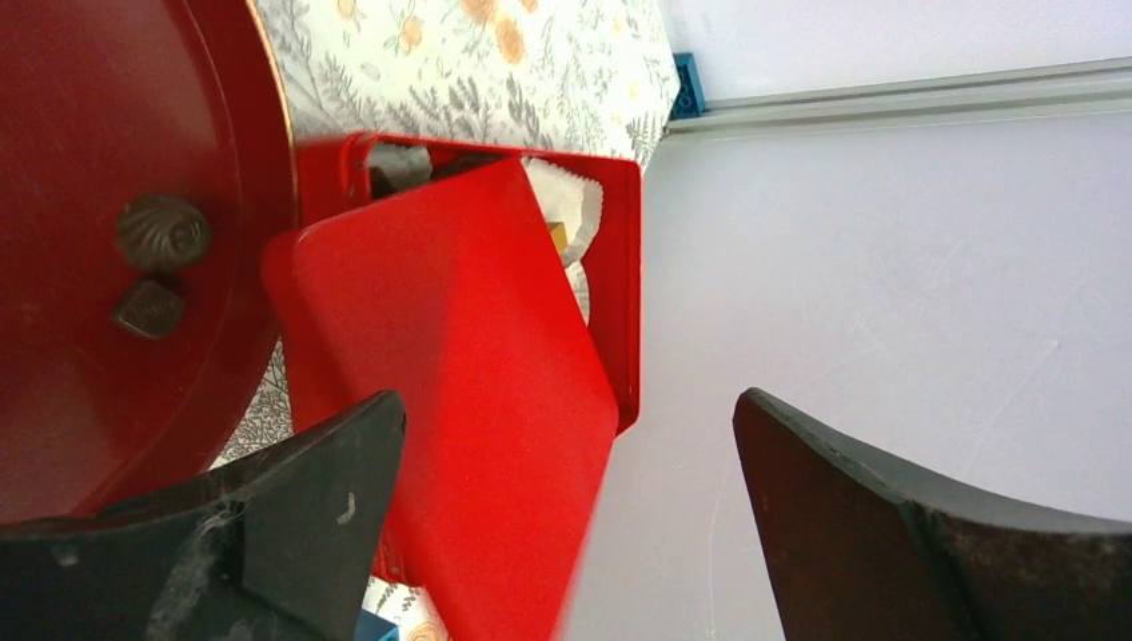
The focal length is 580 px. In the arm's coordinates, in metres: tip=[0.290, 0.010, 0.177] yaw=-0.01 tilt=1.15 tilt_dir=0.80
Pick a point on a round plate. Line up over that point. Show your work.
Round plate: pixel (143, 110)
Spot straight below the gripper: (265, 345)
Offset right in the image ≈ -0.025 m
Offset up in the image ≈ 0.088 m
Image right, in the arm's axes = (cos(yaw), sin(yaw)) = (cos(-0.01), sin(-0.01)) = (1.000, -0.010)
Image up, in the arm's axes = (-sin(yaw), cos(yaw)) = (0.010, 1.000)
Move = offset right × image right + offset up × image up = -0.025 × (1.000, -0.010) + 0.088 × (0.010, 1.000) = (-0.024, 0.088) m
Target = tip + move = (0.290, 0.010) + (-0.024, 0.088) = (0.266, 0.098) m
Distance to move = √((-0.024)² + 0.088²) = 0.091 m
Already lined up (within 0.02 m)? 0.091 ≥ 0.02, so no
